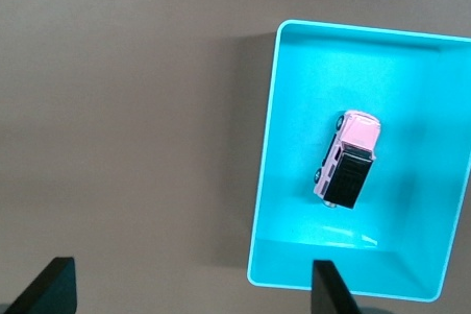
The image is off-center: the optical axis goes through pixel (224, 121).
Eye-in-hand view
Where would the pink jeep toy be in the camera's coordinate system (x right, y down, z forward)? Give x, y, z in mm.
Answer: [160, 44, 510]
